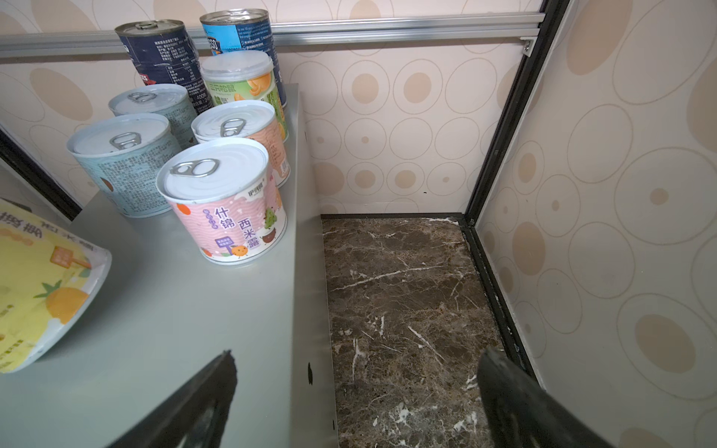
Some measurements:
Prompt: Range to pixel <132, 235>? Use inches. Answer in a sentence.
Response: Its depth is about 8.7 inches.

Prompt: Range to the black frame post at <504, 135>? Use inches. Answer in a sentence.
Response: Its depth is about 22.4 inches.

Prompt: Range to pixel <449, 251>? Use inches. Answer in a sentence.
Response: Its depth is about 25.3 inches.

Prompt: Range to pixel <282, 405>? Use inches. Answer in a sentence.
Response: Its depth is about 5.3 inches.

